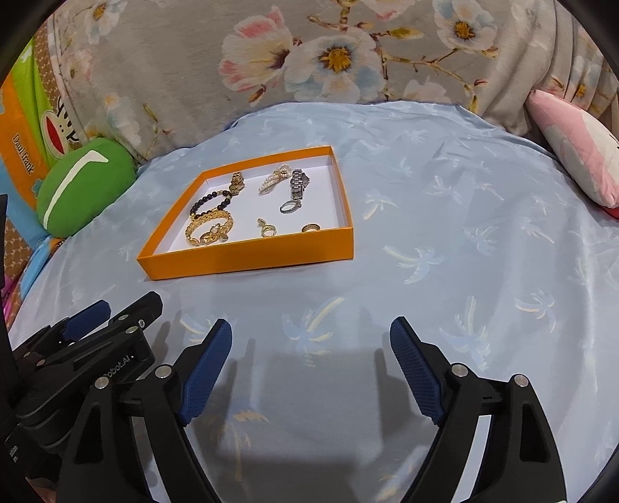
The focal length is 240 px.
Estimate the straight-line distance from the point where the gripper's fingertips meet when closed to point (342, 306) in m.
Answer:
0.039

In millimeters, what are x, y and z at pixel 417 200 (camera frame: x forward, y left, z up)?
(241, -118, 67)

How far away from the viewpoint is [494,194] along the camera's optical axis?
239 millimetres

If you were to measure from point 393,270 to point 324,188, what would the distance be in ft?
0.503

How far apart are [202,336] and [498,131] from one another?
679 mm

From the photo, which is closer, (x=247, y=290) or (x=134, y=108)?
(x=247, y=290)

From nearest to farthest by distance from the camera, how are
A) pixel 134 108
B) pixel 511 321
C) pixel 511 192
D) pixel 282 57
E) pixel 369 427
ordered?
pixel 369 427
pixel 511 321
pixel 511 192
pixel 282 57
pixel 134 108

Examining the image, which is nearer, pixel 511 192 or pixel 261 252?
pixel 261 252

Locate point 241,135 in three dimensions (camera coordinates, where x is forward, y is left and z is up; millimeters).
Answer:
(458, 152, 274)

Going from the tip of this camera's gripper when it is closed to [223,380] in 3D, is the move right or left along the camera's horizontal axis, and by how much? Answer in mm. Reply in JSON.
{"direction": "left", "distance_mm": 57}

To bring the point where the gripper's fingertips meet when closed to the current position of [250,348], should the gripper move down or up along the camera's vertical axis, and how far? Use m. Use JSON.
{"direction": "down", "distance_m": 0.022}

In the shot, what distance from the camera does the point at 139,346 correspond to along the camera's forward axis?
0.085m

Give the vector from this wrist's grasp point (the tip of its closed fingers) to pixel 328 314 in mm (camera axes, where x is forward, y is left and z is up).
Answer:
(31, -11, 0)

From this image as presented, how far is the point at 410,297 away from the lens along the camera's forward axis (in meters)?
0.158

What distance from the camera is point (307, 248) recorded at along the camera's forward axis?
184mm

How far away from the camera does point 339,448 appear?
96mm

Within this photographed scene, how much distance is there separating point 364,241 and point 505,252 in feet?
0.456

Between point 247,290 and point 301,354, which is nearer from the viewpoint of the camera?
point 301,354

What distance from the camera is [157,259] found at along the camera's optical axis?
7.49 inches

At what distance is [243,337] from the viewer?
155 mm

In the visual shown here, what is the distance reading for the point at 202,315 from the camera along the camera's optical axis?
0.568ft

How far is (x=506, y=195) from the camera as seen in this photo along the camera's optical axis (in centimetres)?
23.4

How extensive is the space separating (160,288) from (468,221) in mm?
318

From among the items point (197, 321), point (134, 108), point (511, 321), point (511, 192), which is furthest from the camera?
point (134, 108)

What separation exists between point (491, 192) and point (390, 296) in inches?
9.27

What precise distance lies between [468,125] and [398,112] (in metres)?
0.183

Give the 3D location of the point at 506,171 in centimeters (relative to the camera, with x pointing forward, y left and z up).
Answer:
(28.0, -32.9, 14.9)
